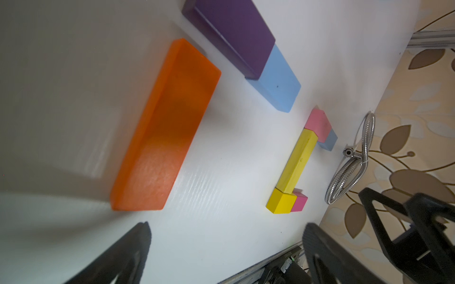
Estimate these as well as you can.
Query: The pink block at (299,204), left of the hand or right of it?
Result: right
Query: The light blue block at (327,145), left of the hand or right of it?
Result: right
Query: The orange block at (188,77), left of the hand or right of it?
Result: left
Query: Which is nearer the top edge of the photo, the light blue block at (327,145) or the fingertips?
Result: the light blue block at (327,145)
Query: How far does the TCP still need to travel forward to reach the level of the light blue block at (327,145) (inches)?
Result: 7.0
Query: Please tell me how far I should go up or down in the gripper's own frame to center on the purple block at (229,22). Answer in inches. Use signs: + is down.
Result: -4.1
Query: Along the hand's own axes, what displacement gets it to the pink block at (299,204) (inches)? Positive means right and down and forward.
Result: (5.0, 5.1, 5.4)
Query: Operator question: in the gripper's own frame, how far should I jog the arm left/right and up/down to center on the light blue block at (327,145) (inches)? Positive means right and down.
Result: (6.8, 1.6)
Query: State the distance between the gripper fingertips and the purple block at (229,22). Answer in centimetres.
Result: 11.2
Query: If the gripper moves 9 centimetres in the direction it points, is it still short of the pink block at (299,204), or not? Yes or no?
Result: yes
